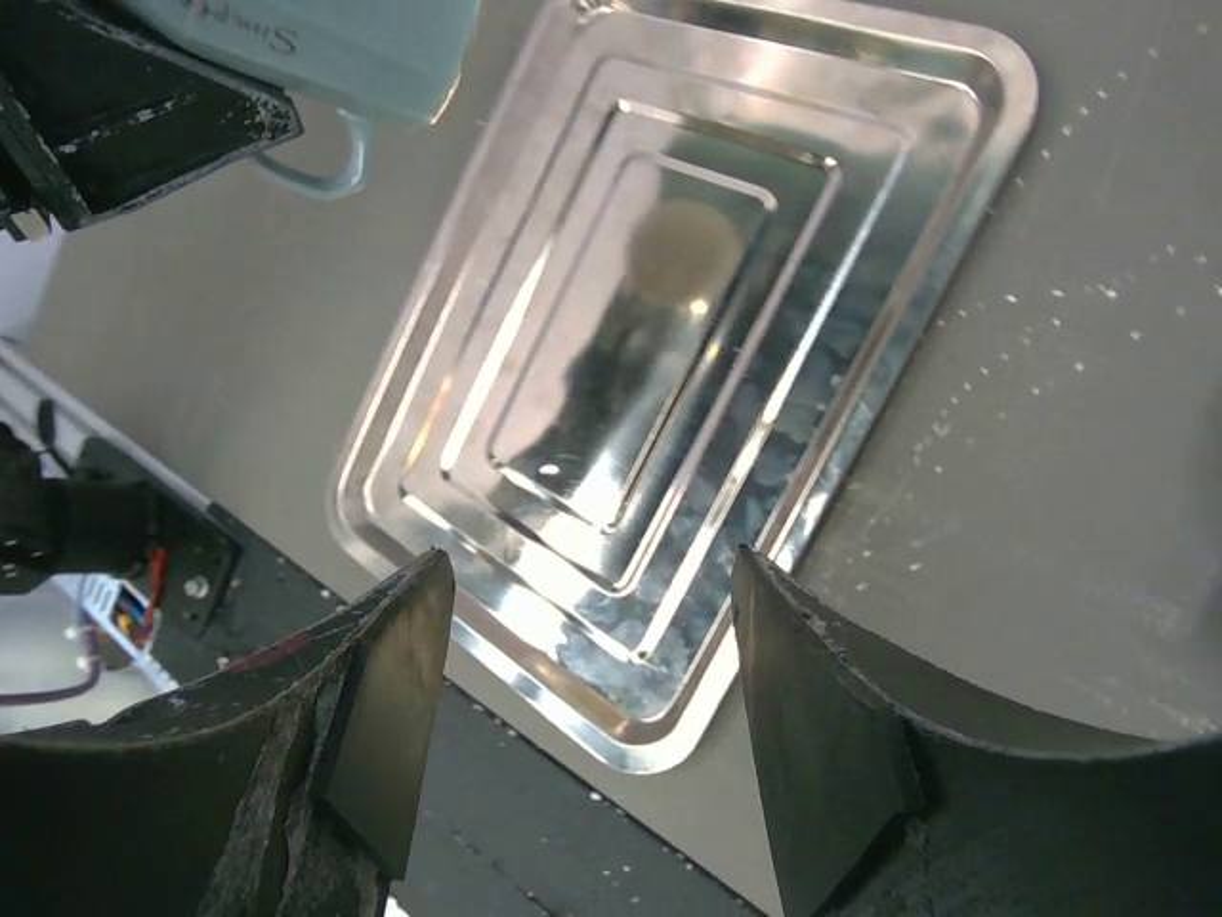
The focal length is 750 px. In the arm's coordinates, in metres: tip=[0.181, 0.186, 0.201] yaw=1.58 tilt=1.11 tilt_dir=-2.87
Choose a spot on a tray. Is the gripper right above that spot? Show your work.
Tray: at (711, 224)
Going straight down, the gripper lands at: (805, 583)
Error right in the picture ≈ -0.035 m
Error up in the picture ≈ 0.169 m
Picture right, in the arm's axes = (cos(yaw), sin(yaw)) = (cos(1.58), sin(1.58)) = (-0.009, 1.000)
Picture up, in the arm's axes = (-sin(yaw), cos(yaw)) = (-1.000, -0.009)
Move = error right × picture right + error up × picture up = -0.035 × (-0.009, 1.000) + 0.169 × (-1.000, -0.009) = (-0.169, -0.037) m
Target = tip + move = (0.181, 0.186) + (-0.169, -0.037) = (0.012, 0.149) m
Distance to move = √((-0.169)² + (-0.037)²) = 0.173 m
Lined up (within 0.02 m)? 0.173 ≥ 0.02, so no
